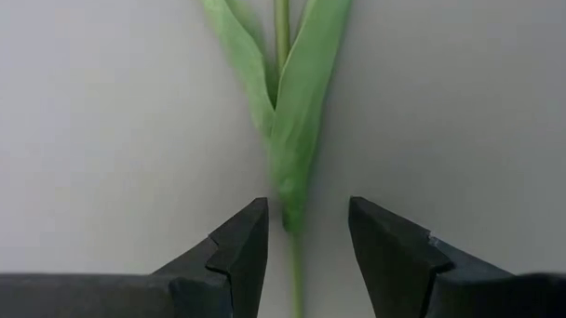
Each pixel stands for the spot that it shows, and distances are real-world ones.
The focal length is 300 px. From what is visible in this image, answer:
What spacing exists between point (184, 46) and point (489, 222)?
4.60 inches

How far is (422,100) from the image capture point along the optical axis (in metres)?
0.095

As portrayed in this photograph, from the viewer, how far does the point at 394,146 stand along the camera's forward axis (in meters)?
0.099

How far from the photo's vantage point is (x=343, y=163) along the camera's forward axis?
0.335 ft

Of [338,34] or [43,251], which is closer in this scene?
[338,34]

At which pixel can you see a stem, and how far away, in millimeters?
(294, 193), 105 millimeters

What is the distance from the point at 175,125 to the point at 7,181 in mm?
70

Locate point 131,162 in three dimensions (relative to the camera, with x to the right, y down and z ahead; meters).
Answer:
(-0.054, 0.001, 0.107)

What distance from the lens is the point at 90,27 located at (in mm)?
99

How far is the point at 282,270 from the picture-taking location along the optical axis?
0.112m

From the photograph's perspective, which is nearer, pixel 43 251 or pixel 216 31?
pixel 216 31

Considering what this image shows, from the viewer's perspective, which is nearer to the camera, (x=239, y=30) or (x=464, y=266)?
(x=464, y=266)

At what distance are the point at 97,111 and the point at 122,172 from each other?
0.075ft

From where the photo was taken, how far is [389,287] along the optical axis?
3.00 inches

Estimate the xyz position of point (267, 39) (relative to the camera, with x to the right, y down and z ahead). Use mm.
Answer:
(-5, -39, 99)

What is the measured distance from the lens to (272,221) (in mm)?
110

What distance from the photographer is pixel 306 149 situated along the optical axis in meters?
0.102

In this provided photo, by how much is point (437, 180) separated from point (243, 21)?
0.269 ft
